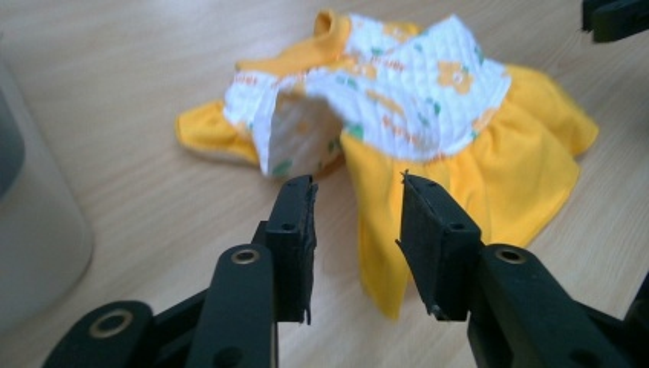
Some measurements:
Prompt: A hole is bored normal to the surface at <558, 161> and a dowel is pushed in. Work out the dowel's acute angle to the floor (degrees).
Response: 58 degrees

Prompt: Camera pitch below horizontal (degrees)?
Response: 55 degrees

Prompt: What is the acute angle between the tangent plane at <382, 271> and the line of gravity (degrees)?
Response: 12 degrees

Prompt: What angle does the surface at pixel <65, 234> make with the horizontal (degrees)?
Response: 87 degrees

